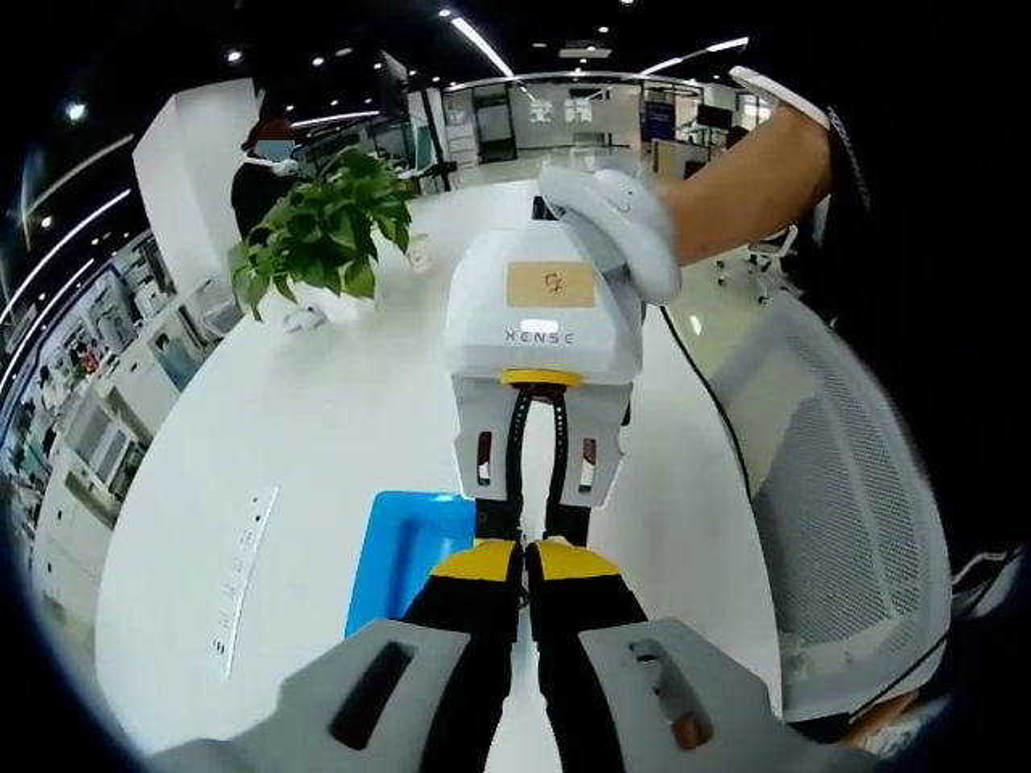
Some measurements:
how long is the tan sticker actually, not in the image
Answer: 2.5cm
